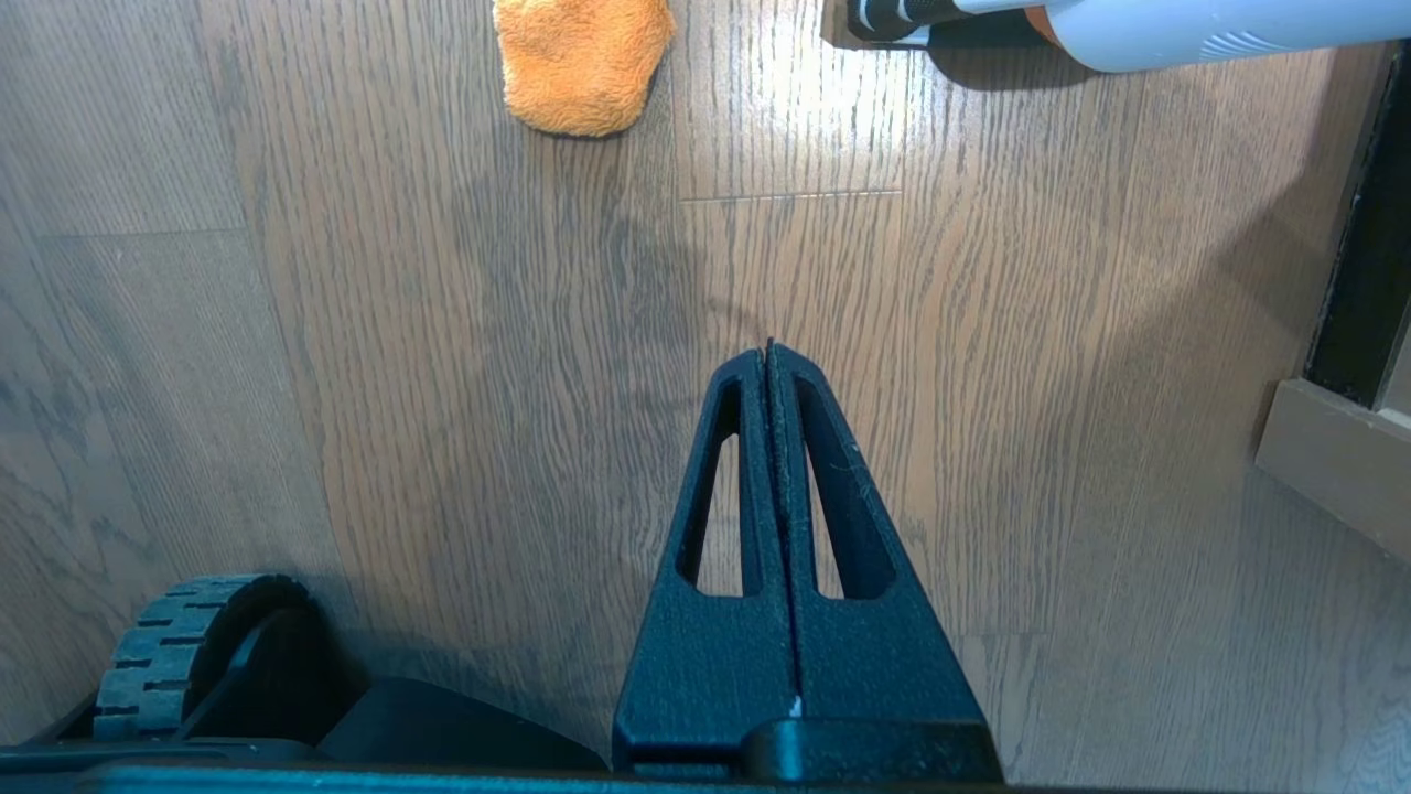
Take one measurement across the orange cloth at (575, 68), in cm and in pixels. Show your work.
True span: about 7.9 cm
Opposite edges: (503, 68), (654, 68)
Apparent span = 654 - 503 = 151 px
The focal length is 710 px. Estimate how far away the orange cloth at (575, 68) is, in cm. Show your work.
Depth = focal length * true span / apparent span = 710 * 7.9 / 151 = 37.1 cm
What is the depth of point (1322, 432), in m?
0.409
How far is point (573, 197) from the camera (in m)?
0.408
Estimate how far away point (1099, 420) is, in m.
0.458
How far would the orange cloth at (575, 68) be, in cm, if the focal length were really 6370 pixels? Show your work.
Depth = focal length * true span / apparent span = 6370 * 7.9 / 151 = 333.3 cm
